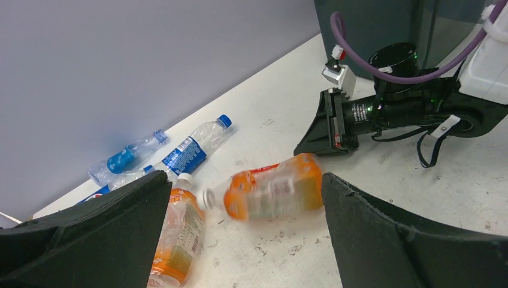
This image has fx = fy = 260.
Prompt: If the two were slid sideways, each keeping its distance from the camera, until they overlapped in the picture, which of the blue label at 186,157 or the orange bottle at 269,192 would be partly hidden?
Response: the blue label

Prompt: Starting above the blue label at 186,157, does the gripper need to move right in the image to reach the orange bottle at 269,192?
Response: yes

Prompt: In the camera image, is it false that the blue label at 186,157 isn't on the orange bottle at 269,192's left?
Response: yes

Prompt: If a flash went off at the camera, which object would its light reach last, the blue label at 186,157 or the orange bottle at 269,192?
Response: the blue label

